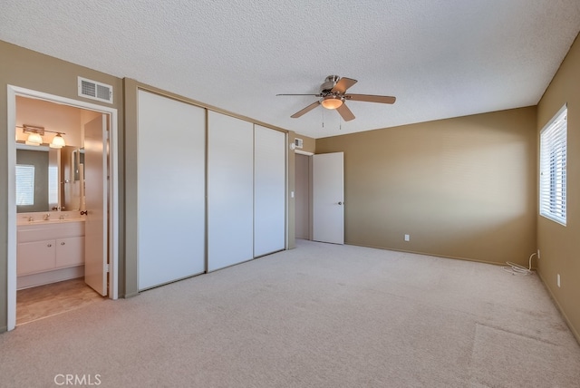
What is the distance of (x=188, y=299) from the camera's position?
3.01 meters

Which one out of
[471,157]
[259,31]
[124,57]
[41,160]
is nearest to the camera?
[259,31]

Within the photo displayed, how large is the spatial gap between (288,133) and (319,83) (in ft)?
8.07

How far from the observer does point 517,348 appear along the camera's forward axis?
6.80 ft

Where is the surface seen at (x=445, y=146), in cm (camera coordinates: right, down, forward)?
(281, -86, 479)

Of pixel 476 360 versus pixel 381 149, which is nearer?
pixel 476 360

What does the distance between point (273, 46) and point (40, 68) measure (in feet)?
7.26

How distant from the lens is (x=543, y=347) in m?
2.08

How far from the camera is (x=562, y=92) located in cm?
270

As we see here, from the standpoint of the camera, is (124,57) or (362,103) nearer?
(124,57)

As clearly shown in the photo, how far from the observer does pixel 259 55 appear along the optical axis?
254 cm

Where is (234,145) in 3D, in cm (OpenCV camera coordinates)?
(-92, -80, 438)

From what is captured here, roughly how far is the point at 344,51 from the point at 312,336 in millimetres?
2557

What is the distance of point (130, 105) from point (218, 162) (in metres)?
1.39

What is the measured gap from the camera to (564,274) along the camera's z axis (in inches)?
103

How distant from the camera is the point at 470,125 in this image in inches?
178

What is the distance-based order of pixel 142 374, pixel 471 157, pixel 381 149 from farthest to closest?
pixel 381 149
pixel 471 157
pixel 142 374

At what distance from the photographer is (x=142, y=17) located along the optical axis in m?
2.00

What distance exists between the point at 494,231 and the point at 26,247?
6752 millimetres

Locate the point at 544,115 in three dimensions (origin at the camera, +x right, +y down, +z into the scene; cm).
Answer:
(340, -105, 354)

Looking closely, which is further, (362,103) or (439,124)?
(439,124)

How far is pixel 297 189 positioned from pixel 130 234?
14.3 feet

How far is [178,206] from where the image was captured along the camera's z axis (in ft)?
11.8
